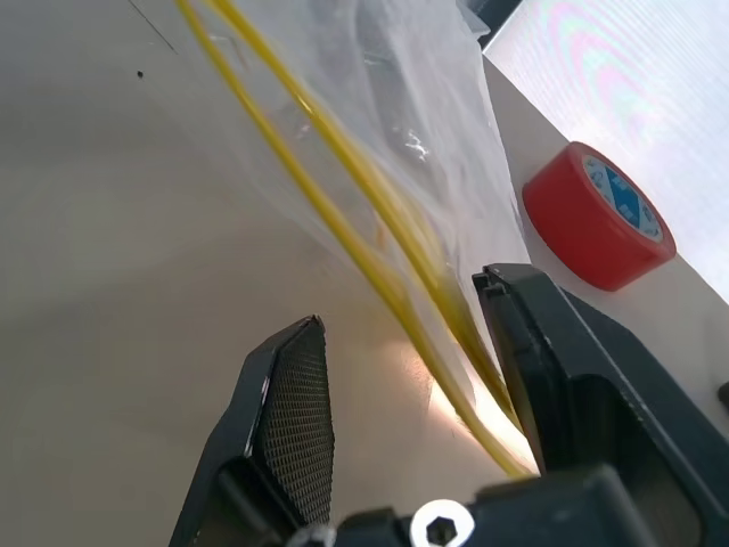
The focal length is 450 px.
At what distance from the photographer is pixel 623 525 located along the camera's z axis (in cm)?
5.5

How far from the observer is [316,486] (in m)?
0.081

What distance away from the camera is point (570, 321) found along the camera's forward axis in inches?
2.58

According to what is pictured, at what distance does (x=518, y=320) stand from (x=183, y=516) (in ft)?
0.187

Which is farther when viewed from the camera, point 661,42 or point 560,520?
point 661,42

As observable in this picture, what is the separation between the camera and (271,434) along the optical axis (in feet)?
0.229

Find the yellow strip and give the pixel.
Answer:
(385, 205)

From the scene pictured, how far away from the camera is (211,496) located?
0.062 meters

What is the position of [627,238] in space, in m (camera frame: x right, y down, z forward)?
(0.180, -0.023, 0.301)

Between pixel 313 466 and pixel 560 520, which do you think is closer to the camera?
pixel 560 520

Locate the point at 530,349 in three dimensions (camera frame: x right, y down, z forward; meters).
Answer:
(0.025, 0.011, 0.066)

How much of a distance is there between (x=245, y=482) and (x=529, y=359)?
4.5 centimetres

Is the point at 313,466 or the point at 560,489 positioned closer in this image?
the point at 560,489

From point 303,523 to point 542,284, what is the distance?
5.5 centimetres

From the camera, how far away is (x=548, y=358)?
62mm

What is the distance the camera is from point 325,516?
81 mm

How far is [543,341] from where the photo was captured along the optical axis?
0.064 metres
